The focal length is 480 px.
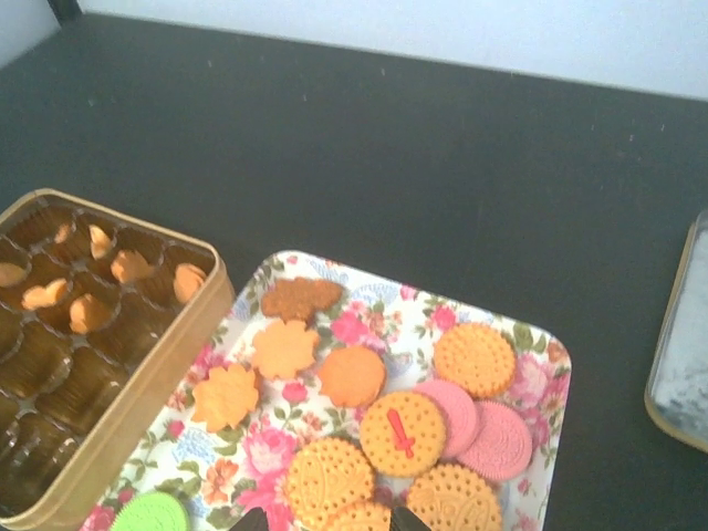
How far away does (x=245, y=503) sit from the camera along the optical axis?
0.843 ft

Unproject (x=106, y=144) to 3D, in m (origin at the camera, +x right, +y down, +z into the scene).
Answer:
(-0.254, -0.125, 0.474)

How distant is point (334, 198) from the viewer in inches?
16.03

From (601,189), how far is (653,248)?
2.58 inches

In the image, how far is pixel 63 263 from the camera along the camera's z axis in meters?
0.319

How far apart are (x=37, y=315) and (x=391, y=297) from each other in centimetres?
22.9

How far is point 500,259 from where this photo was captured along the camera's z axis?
1.183 ft

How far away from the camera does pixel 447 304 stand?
1.060ft

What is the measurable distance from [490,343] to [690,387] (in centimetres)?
11.5

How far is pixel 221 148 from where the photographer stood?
0.459 m

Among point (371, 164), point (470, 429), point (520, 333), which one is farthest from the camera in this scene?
point (371, 164)

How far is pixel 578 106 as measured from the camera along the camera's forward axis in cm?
47.4

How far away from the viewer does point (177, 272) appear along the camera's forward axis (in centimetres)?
31.4

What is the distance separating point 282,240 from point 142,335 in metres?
0.130

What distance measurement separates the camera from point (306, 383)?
29.9 cm

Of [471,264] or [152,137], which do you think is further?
[152,137]

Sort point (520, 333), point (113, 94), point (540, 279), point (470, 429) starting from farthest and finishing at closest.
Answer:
1. point (113, 94)
2. point (540, 279)
3. point (520, 333)
4. point (470, 429)

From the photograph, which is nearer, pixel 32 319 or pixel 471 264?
pixel 32 319

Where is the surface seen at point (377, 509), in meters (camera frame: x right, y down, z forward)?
(0.012, 0.123, 0.242)

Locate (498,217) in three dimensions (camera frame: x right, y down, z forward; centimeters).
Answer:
(11.3, -3.8, 38.8)

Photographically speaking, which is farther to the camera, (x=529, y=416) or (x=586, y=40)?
(x=586, y=40)

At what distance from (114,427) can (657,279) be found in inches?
14.16

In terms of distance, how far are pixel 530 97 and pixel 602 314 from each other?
0.255 metres
